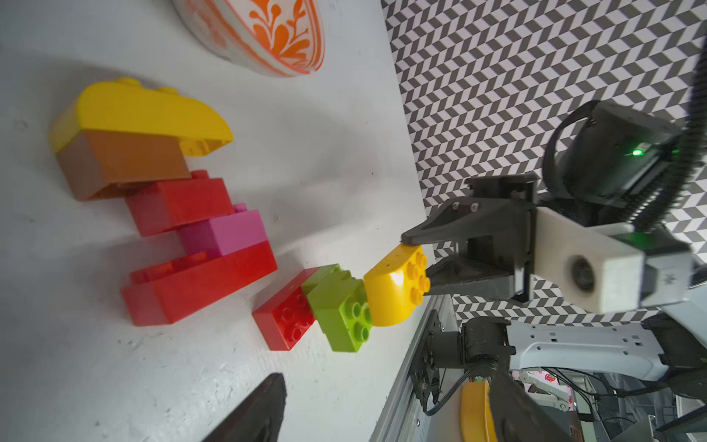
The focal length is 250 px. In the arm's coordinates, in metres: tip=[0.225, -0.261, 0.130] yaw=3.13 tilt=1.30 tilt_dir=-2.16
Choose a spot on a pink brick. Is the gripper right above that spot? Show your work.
Pink brick: pixel (222, 235)
Going straight down, the gripper lands at: (200, 377)
Gap right in the image ≈ -0.029 m (measured in the arm's xy plane; from this camera angle, the point appears right of the landing spot)
Gap up in the image ≈ 0.064 m
Image right, in the arm's axes = (cos(yaw), sin(yaw)) = (cos(3.13), sin(3.13)) = (-1.000, 0.012)
Image up, in the arm's axes = (-sin(yaw), cos(yaw)) = (-0.012, -1.000)
Move = gap right × image right + gap up × image up = -0.029 × (-1.000, 0.012) + 0.064 × (-0.012, -1.000) = (0.028, -0.064) m
Target = tip + move = (0.225, -0.261) + (0.028, -0.064) = (0.253, -0.325) m
Length of the move = √(0.028² + (-0.064)²) = 0.070 m
Lined up (within 0.02 m)? 0.070 ≥ 0.02, so no
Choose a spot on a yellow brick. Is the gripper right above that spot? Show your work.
Yellow brick: pixel (396, 281)
Going straight down, the gripper lands at: (200, 377)
Gap right in the image ≈ 0.034 m
Gap up in the image ≈ 0.045 m
Image right, in the arm's axes = (cos(yaw), sin(yaw)) = (cos(3.13), sin(3.13)) = (-1.000, 0.012)
Image up, in the arm's axes = (-sin(yaw), cos(yaw)) = (-0.012, -1.000)
Move = gap right × image right + gap up × image up = 0.034 × (-1.000, 0.012) + 0.045 × (-0.012, -1.000) = (-0.035, -0.045) m
Target = tip + move = (0.225, -0.261) + (-0.035, -0.045) = (0.190, -0.306) m
Length of the move = √((-0.035)² + (-0.045)²) = 0.057 m
Lined up (within 0.02 m)? 0.057 ≥ 0.02, so no
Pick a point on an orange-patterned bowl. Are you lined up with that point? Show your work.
Orange-patterned bowl: pixel (266, 34)
Going straight down, the gripper lands at: (200, 377)
Gap right in the image ≈ -0.041 m (measured in the arm's xy plane; from this camera angle, the point appears right of the landing spot)
Gap up in the image ≈ 0.230 m
Image right, in the arm's axes = (cos(yaw), sin(yaw)) = (cos(3.13), sin(3.13)) = (-1.000, 0.012)
Image up, in the arm's axes = (-sin(yaw), cos(yaw)) = (-0.012, -1.000)
Move = gap right × image right + gap up × image up = -0.041 × (-1.000, 0.012) + 0.230 × (-0.012, -1.000) = (0.038, -0.230) m
Target = tip + move = (0.225, -0.261) + (0.038, -0.230) = (0.263, -0.491) m
Length of the move = √(0.038² + (-0.230)²) = 0.233 m
Lined up (within 0.02 m)? 0.233 ≥ 0.02, so no
